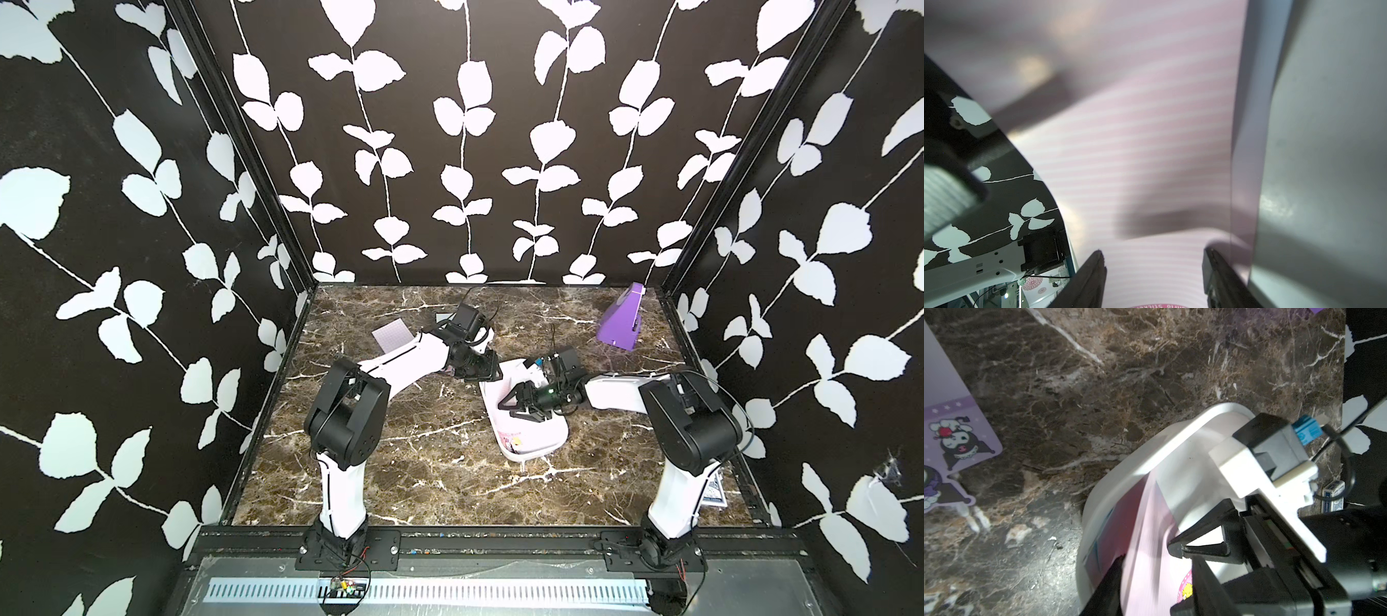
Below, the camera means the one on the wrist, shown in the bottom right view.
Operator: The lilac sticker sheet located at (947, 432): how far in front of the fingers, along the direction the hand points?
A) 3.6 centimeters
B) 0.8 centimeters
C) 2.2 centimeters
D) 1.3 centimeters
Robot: A
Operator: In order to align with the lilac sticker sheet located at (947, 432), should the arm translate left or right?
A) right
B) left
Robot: B
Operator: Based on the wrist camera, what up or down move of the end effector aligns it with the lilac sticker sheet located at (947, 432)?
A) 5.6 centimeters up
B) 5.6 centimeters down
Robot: A
